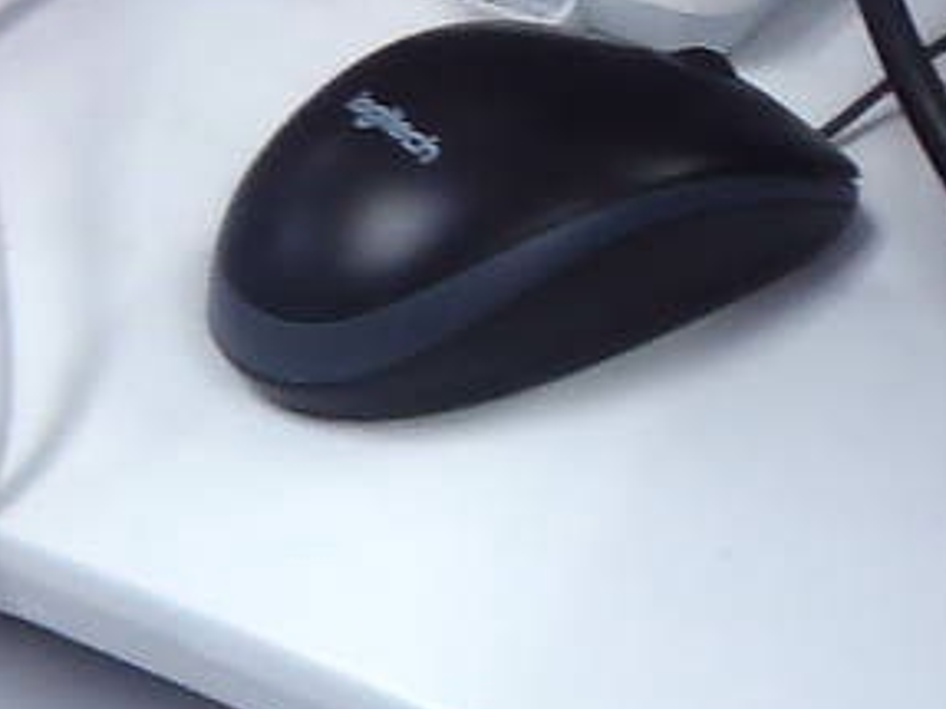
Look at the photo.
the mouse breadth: 0.057 m
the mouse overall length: 0.095 m
